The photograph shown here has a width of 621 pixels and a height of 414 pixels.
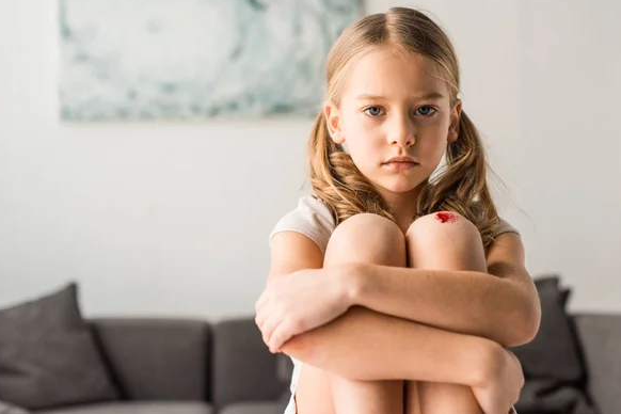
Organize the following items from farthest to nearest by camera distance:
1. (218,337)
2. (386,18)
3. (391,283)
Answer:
(218,337) → (386,18) → (391,283)

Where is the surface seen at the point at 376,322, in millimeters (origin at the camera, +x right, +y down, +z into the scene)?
(97, 170, 1338)

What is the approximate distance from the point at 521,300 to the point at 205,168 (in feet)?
8.49

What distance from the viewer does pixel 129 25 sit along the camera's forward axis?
379 centimetres

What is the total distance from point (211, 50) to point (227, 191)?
0.59 meters

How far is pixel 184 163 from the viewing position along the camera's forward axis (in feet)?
12.5

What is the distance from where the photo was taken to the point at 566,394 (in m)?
3.04

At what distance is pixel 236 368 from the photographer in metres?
3.32

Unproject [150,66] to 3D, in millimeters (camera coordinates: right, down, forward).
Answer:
(-669, -588, 3806)

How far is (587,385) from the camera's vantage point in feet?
10.5

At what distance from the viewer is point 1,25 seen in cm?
382

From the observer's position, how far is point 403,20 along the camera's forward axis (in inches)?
61.5

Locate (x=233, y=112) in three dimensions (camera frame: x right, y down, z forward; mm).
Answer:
(-325, -397, 3815)

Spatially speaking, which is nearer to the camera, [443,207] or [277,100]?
[443,207]

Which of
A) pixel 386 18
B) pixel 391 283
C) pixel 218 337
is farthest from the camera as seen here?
pixel 218 337

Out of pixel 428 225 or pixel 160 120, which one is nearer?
pixel 428 225

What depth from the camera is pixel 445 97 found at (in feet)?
4.99

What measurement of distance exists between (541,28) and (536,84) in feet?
0.78

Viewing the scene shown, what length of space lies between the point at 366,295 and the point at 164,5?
2.75m

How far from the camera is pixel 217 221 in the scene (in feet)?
12.6

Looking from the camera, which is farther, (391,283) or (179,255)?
(179,255)

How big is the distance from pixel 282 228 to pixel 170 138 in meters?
2.34

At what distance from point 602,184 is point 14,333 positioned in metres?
2.42
